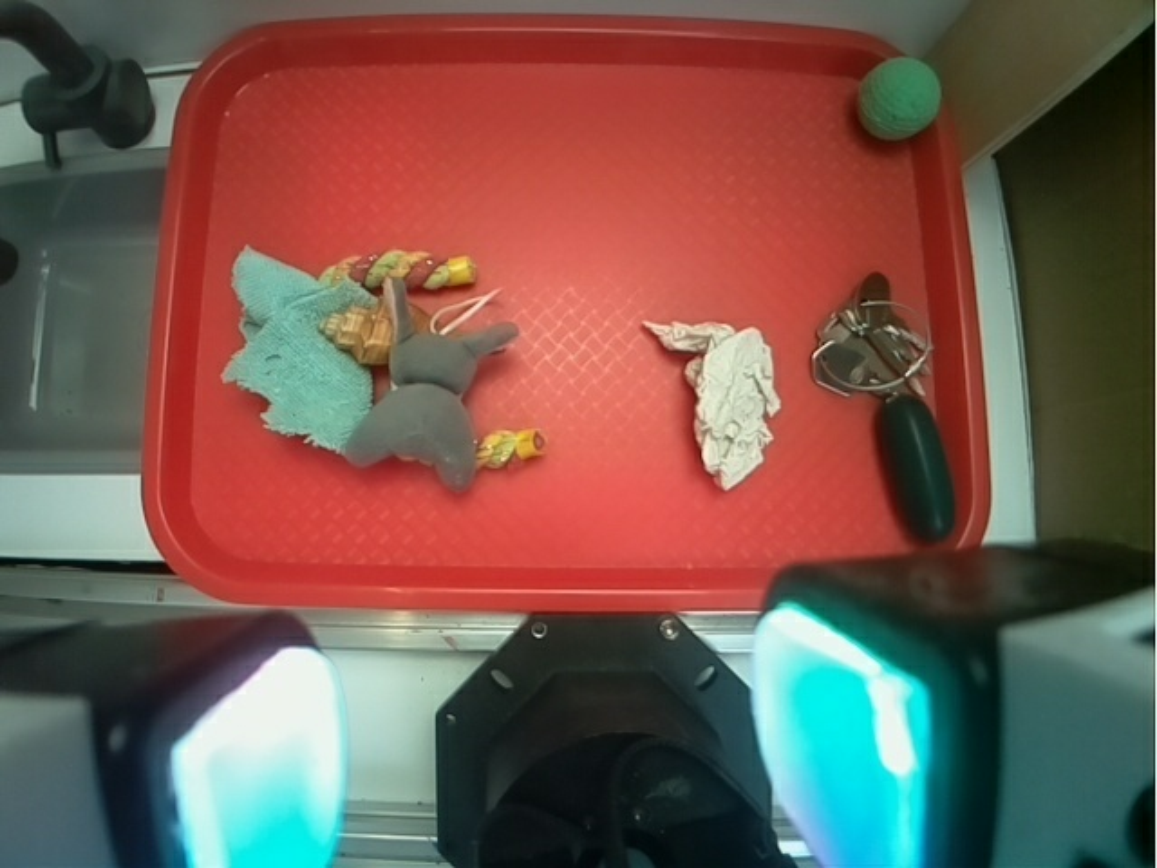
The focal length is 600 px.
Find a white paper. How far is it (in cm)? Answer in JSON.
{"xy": [729, 371], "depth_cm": 26.3}
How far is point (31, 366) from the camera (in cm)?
28.2
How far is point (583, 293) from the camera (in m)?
0.293
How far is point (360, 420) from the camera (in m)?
0.265
